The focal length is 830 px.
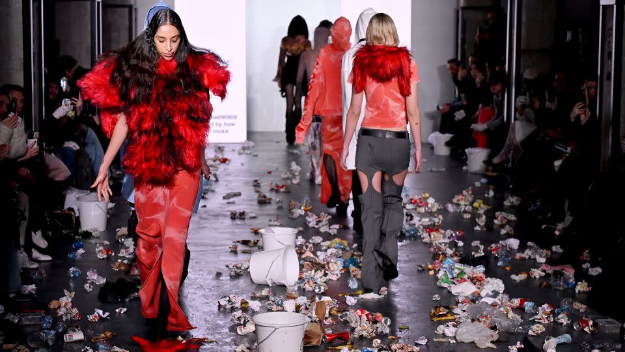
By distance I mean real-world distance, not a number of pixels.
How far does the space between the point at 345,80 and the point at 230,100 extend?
386 inches

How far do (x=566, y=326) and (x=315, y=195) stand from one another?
4519 millimetres

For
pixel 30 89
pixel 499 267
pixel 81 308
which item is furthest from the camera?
pixel 30 89

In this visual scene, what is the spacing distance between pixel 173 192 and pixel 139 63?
24.0 inches

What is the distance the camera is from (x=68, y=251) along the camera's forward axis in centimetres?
598

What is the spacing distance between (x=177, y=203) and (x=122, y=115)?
1.56 feet

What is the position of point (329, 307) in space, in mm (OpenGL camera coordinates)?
(93, -707, -4484)

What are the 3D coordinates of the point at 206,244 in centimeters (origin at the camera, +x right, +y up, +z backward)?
(-80, -52, -627)

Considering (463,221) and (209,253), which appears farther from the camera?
(463,221)

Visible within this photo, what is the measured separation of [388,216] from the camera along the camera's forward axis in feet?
16.2

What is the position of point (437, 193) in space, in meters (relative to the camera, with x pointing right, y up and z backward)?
(1.32, -0.19, -8.83)

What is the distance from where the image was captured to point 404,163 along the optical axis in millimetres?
4840

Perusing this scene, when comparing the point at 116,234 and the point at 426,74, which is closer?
the point at 116,234

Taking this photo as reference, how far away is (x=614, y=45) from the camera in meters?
7.04

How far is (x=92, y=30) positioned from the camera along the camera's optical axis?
39.0 ft

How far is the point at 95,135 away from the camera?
8.80 metres

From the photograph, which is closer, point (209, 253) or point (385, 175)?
point (385, 175)

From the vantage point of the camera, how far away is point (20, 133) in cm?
575

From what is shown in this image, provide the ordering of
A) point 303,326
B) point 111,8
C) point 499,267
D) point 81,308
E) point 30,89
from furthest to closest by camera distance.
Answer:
1. point 111,8
2. point 30,89
3. point 499,267
4. point 81,308
5. point 303,326

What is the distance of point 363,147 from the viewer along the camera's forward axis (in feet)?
15.9

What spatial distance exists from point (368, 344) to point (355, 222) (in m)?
2.83

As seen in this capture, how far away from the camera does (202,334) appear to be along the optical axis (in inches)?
161

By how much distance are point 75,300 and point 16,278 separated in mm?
362
